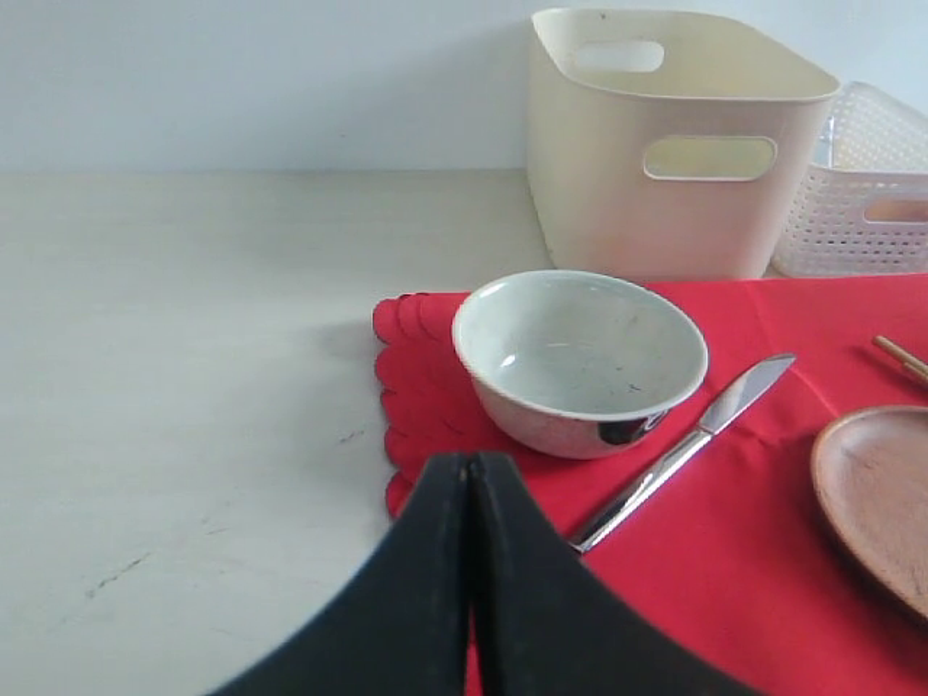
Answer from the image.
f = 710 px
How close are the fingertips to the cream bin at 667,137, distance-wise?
33.6 centimetres
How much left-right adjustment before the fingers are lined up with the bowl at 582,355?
6.7 centimetres to the right
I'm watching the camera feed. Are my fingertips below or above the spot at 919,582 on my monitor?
above
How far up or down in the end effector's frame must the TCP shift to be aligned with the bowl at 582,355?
9.1 centimetres down
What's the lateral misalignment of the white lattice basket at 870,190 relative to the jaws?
26.2 centimetres to the right
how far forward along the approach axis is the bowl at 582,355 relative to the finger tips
27.0 centimetres
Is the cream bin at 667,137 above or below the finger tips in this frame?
above
